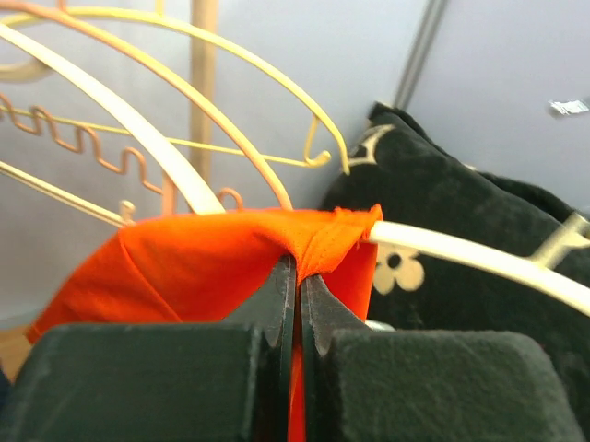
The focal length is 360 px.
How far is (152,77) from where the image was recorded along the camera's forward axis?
0.503 meters

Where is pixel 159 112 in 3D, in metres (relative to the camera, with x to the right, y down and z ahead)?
(-0.212, -0.167, 0.537)

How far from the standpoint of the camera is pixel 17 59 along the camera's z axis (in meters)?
0.406

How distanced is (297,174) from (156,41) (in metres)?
0.380

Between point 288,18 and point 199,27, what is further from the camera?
point 288,18

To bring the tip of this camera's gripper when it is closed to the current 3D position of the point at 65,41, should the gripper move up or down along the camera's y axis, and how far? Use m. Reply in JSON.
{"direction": "up", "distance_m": 0.238}

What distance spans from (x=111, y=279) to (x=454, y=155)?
72.8cm

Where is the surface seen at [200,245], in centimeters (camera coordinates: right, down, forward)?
(-4.2, 0.9, 14.9)

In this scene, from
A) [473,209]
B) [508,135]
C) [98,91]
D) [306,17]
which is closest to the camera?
[98,91]

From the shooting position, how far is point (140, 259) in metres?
0.161

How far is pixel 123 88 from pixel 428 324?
551mm

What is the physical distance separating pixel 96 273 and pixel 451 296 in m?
0.467

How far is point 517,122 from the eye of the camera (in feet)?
2.101

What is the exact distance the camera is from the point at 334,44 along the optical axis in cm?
64.2

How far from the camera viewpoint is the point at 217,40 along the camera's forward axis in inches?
12.43

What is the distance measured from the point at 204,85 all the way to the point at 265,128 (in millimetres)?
301

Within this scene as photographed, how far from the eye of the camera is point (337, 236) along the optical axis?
0.136 meters

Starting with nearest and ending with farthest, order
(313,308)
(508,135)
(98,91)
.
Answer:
1. (313,308)
2. (98,91)
3. (508,135)

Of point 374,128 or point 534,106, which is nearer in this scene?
point 534,106

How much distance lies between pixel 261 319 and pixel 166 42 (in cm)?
51.7

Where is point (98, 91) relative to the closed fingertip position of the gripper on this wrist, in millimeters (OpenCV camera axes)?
(-117, -96, 58)

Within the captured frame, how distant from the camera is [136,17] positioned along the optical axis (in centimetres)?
30.3

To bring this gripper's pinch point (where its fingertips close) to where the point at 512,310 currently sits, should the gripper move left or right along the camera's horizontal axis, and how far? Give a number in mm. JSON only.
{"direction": "right", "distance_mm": 275}

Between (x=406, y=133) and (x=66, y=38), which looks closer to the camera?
(x=66, y=38)

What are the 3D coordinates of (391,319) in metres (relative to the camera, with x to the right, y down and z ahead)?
(0.148, 0.155, 0.588)

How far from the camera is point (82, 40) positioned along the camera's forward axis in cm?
43.4

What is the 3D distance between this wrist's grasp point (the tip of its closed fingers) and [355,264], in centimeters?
2.6
